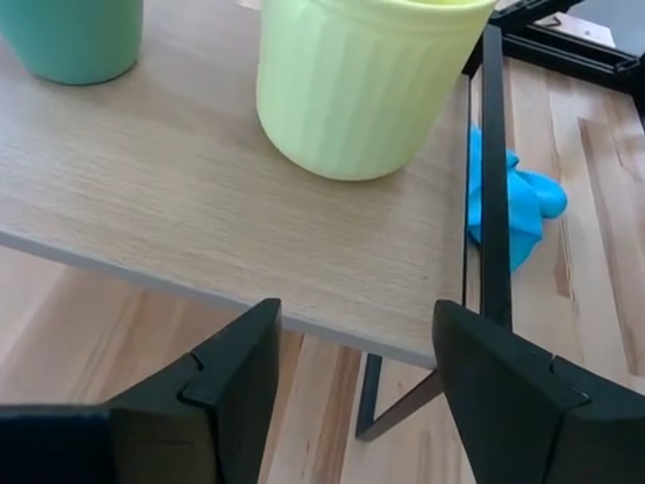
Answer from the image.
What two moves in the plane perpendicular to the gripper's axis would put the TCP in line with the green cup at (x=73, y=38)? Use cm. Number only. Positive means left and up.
[+11.9, +7.6]
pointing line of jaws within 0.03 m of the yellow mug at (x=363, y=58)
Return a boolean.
false
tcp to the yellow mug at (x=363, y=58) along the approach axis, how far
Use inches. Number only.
2.5
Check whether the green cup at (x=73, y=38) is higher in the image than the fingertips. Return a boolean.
true
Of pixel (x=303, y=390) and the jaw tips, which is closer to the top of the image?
the jaw tips
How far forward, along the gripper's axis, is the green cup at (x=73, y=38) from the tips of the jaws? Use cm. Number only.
10.8
